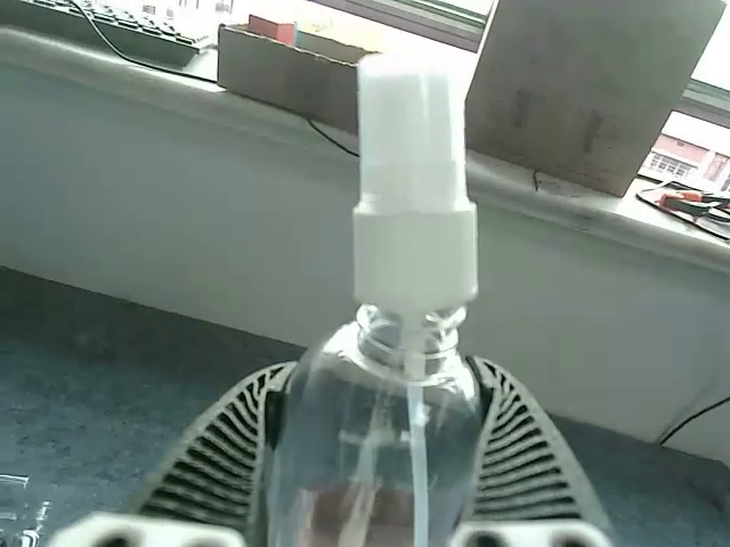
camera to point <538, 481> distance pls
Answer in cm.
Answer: 8.9 centimeters.
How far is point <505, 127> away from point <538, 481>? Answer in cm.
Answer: 43.1 centimeters.
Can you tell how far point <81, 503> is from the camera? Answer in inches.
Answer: 14.6 inches.
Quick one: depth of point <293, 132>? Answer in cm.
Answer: 47.2 centimeters.
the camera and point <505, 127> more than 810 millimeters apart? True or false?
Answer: False.
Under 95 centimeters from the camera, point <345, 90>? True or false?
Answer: True.
